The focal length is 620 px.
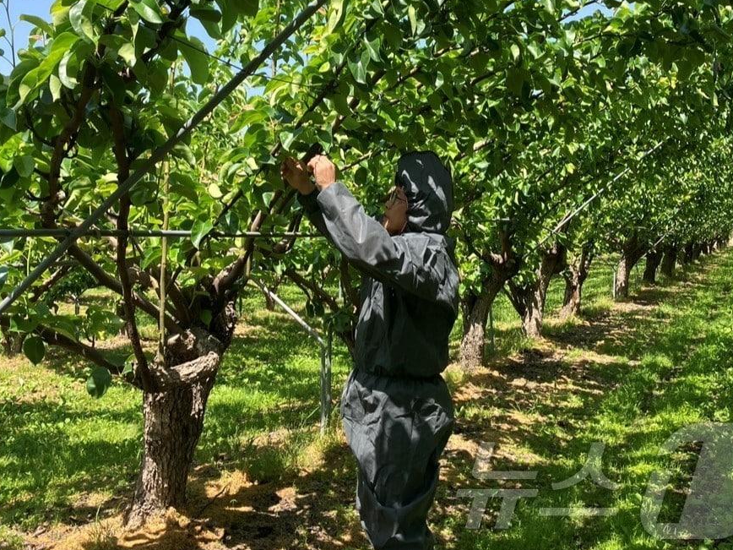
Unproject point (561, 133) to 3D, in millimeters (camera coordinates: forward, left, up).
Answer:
(4882, -1536, 1107)

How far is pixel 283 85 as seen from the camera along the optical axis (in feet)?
7.90

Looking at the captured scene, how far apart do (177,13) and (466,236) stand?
4.93 meters

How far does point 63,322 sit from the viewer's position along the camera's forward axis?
252 centimetres

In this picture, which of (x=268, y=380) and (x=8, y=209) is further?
(x=268, y=380)

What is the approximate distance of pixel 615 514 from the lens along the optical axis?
14.3ft

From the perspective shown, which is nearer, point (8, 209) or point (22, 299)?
point (8, 209)

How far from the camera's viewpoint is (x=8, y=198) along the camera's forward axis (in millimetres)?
1683

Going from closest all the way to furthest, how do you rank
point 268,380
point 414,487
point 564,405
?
point 414,487, point 564,405, point 268,380

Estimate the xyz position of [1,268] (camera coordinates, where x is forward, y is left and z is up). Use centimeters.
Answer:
(218, 128, 2)

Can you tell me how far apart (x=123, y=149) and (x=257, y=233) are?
635mm

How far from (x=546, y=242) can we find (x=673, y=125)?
19.9 ft

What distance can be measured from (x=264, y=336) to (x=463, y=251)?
7.15 m

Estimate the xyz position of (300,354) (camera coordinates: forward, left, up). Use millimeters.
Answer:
(11890, 1262, -1515)

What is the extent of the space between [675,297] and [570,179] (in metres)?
14.2

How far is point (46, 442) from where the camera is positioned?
6922 mm

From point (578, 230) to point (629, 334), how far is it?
3.42m

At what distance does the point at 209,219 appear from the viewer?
95.6 inches

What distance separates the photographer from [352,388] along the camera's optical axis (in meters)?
2.52

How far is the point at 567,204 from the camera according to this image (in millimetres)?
8251

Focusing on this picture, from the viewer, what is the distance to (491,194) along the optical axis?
6.16 meters

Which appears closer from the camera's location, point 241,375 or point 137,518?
point 137,518

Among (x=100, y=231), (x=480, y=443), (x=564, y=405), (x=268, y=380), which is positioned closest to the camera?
(x=100, y=231)
